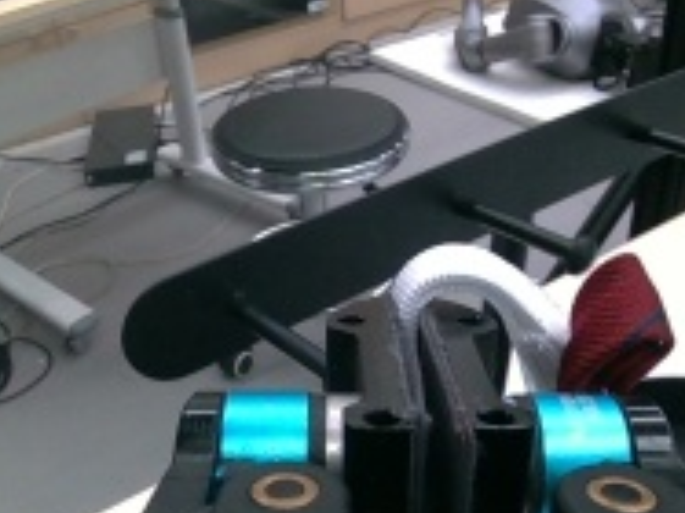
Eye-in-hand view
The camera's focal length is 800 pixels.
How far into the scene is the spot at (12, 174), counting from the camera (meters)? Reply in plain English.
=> Depth: 2.35 m.
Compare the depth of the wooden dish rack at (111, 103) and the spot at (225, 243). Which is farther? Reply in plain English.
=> The camera can't see the wooden dish rack from here.
